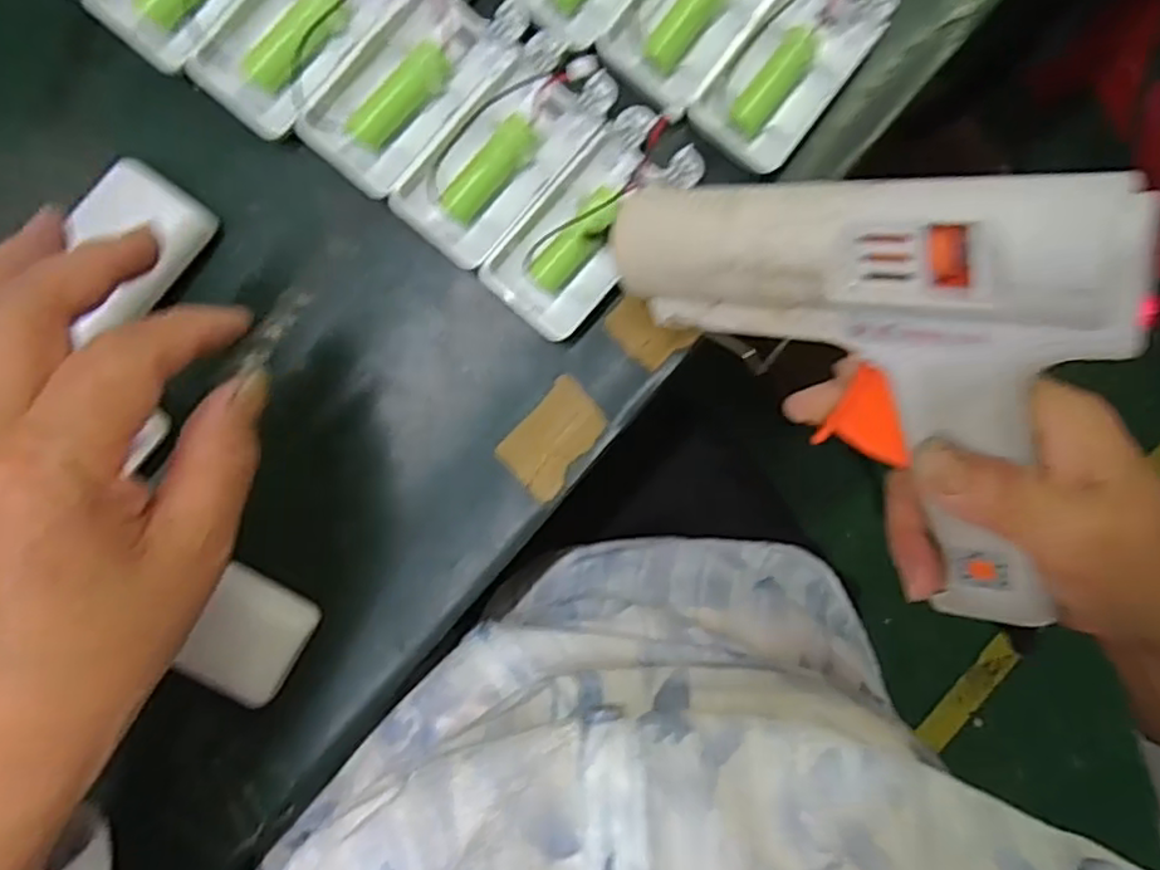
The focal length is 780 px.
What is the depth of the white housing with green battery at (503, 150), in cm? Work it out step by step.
Opposite edges: (425, 238), (599, 65)
Physical size ≈ 10.1 cm
Size in the image = √((599 − 425)² + (238 − 65)²) = 245 px
Distance from the camera = focal length × physical size ÷ size in the image = 780 × 10.1 ÷ 245 = 32.2 cm
